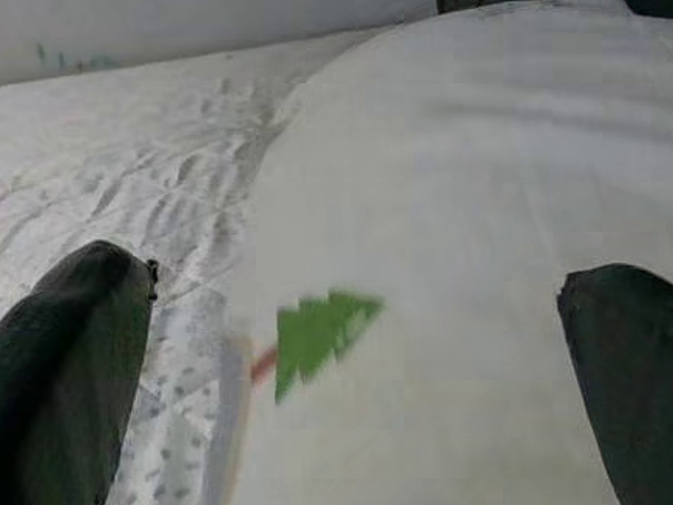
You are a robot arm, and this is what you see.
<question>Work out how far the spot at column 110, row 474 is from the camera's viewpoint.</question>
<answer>0.085 metres.</answer>
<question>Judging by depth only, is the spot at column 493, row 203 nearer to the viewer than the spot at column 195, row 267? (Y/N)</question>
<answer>Y.</answer>
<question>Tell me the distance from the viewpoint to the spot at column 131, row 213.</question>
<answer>0.657 metres.</answer>
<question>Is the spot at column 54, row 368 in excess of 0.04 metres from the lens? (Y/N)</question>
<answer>Y.</answer>
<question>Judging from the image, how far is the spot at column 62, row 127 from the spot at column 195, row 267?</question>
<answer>0.577 metres.</answer>
